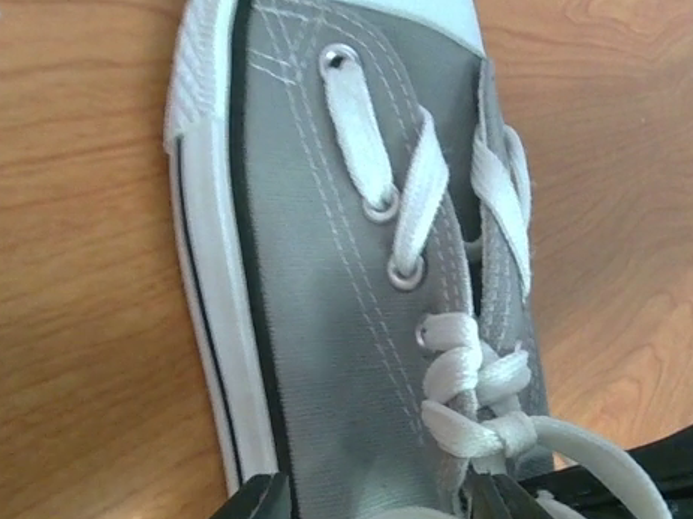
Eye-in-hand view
how far is point (535, 24) from point (74, 142) in real life
Give it in centimeters.
22.1 cm

Tell me how far into the scene point (336, 145) sits, measured from the camera. Give it in centimeters.
13.7 cm

What distance separates point (71, 249) from the camera (centimeters)?
12.9 cm

How distant is point (686, 94) from point (24, 401) (centimeters)?
42.3 cm

Point (650, 416) is how far from the camera (centimeters)?
27.4 cm

Verify: point (535, 24) has smaller depth from the camera than point (24, 401).
No

What's the range from the camera to point (74, 142) (centimeters)?
13.4 cm

